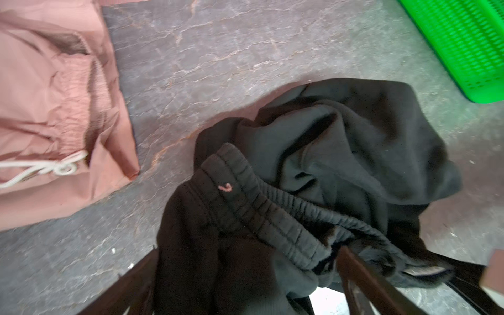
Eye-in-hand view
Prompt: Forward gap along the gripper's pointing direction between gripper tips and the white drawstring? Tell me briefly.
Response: The white drawstring is 11.2 cm ahead.

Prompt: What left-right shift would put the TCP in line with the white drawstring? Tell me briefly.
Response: 20.5 cm left, more or less.

